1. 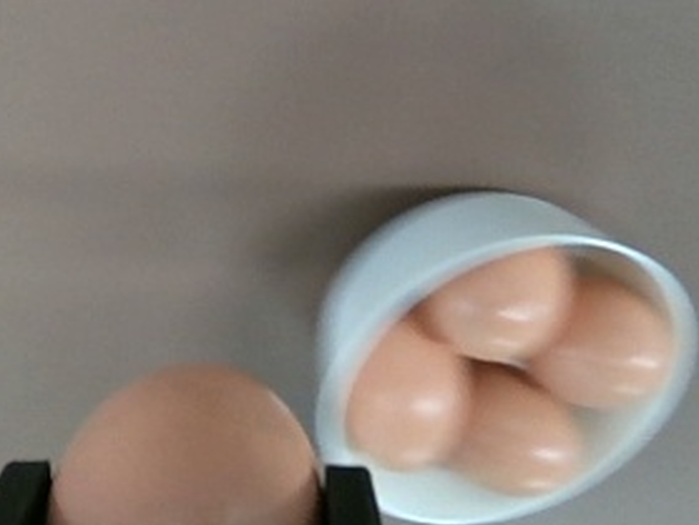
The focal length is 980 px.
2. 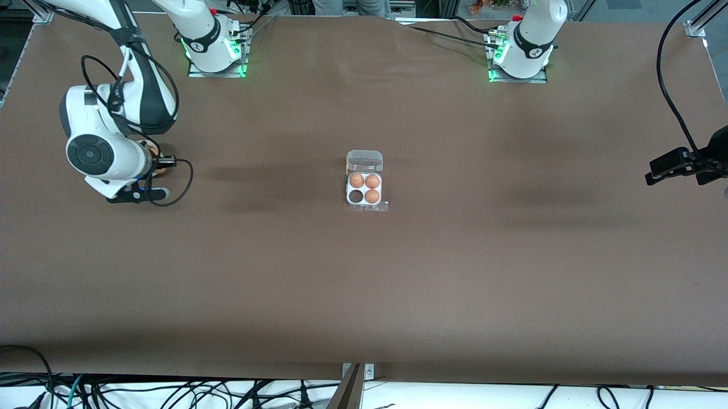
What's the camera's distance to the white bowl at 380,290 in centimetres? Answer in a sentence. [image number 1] The depth of the white bowl at 380,290 is 29.4 centimetres.
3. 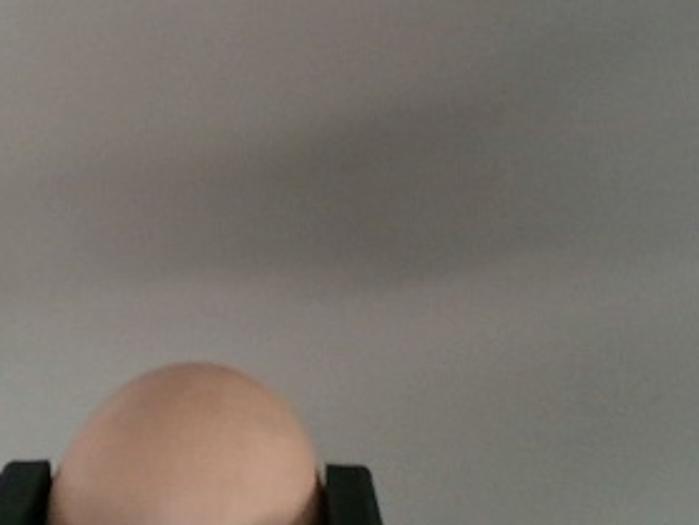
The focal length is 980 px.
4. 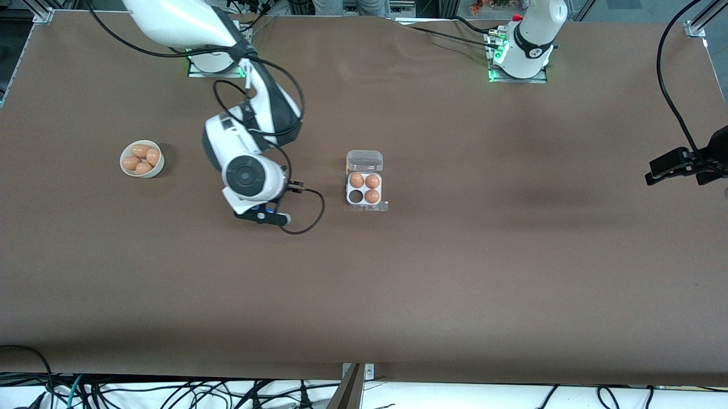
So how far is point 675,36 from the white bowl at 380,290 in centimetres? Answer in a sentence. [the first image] Taking depth into account, point 675,36 and the white bowl at 380,290 are 12.2 centimetres apart.
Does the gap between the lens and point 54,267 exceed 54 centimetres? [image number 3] No
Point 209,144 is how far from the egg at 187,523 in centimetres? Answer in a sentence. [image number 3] In the real scene, the egg at 187,523 and point 209,144 are separated by 14.4 centimetres, point to point.
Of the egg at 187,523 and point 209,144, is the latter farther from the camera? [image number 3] Yes
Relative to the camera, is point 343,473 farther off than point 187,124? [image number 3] No
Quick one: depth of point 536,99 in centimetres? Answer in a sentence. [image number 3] From the lens, point 536,99 is about 27.3 centimetres away.
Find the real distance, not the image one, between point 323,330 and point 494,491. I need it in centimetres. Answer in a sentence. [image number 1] A string stretched from point 323,330 to point 494,491 would measure 7.9 centimetres.
